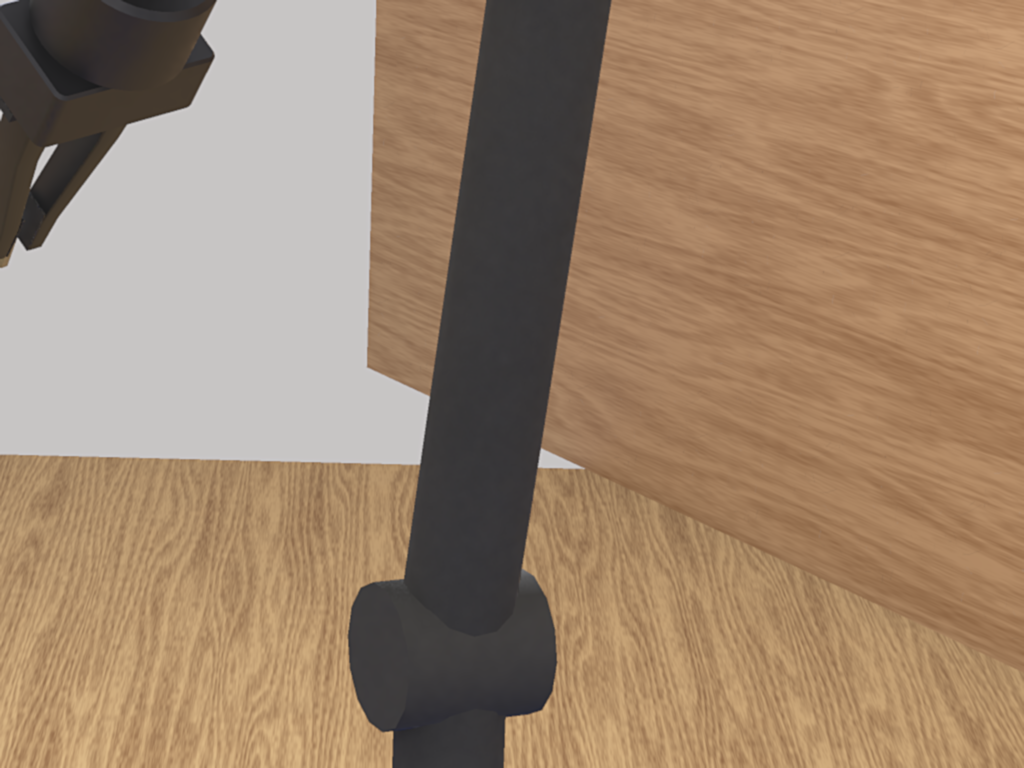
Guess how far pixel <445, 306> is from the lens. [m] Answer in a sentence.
Along the camera's viewing axis, pixel <445, 306> is 1.26 metres out.

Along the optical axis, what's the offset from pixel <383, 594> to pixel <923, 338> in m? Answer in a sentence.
Measured from the camera, pixel <923, 338> sits behind pixel <383, 594> by 3.79 metres.

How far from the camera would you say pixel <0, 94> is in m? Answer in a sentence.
The distance between the lens and pixel <0, 94> is 1.63 metres.

